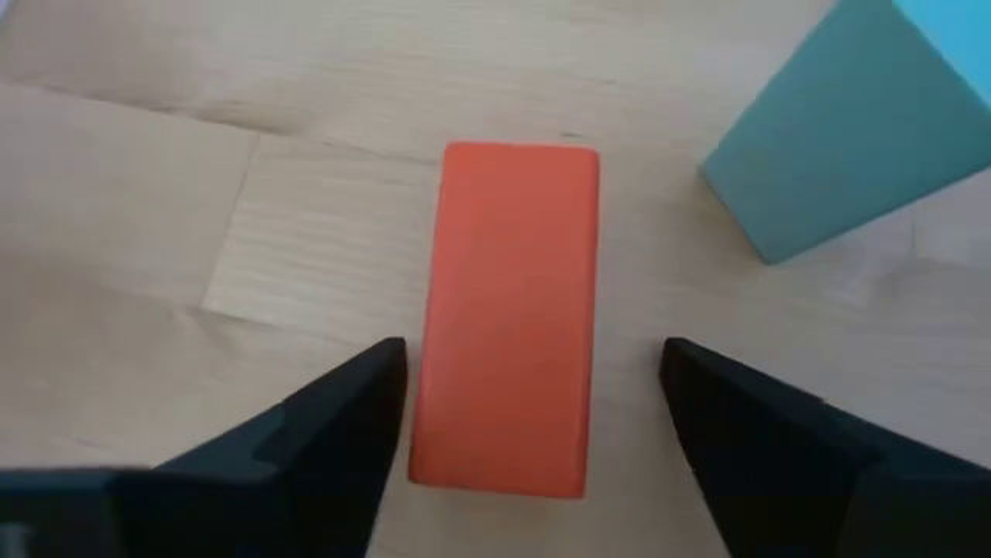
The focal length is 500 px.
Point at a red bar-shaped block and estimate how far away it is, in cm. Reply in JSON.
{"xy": [504, 310], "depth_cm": 9.3}
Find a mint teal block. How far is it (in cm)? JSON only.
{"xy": [844, 126], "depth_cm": 8.0}
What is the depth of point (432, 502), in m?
0.112
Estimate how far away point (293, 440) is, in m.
0.062
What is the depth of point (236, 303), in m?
0.124
